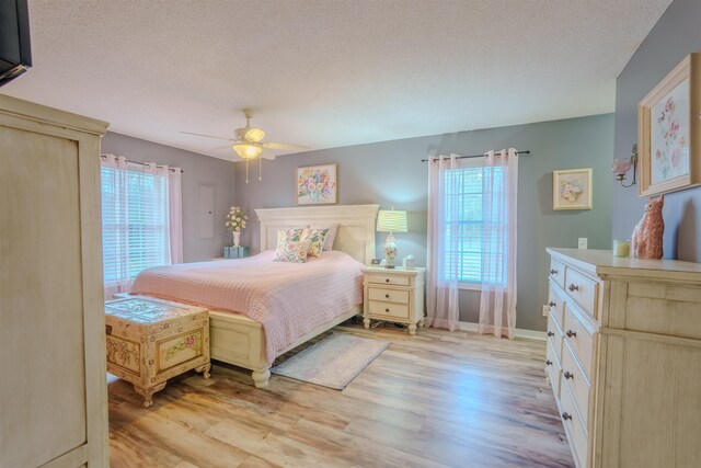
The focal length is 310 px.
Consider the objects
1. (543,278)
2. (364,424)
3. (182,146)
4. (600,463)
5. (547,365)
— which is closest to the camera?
(600,463)

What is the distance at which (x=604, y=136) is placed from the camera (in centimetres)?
309

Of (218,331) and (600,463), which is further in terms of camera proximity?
(218,331)

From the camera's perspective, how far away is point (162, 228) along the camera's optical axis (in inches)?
168

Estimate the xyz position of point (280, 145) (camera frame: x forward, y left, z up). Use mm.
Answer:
(3010, 673, 858)

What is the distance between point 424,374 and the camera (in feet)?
8.41

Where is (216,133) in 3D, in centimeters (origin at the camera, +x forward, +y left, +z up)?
(374, 161, 121)

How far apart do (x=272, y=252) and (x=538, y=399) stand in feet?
11.1

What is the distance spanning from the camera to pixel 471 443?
69.3 inches

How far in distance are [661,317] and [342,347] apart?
2.50 meters

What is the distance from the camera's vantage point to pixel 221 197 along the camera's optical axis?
5.12 m

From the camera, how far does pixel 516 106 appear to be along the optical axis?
2916mm

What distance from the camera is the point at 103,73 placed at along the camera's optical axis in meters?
2.30

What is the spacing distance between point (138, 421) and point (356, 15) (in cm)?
272

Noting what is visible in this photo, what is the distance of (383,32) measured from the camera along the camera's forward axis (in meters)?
1.82

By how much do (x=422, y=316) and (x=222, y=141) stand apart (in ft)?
11.2

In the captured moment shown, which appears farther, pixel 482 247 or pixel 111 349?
pixel 482 247

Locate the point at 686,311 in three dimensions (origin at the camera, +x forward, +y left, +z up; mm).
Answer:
(1012, -1092, -253)

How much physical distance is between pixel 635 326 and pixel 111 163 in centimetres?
475

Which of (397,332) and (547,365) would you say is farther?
(397,332)

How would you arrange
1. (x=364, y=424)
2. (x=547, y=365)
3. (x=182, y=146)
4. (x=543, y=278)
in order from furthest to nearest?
(x=182, y=146), (x=543, y=278), (x=547, y=365), (x=364, y=424)

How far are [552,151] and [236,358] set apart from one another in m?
3.64

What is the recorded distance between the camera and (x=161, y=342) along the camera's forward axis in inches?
84.3
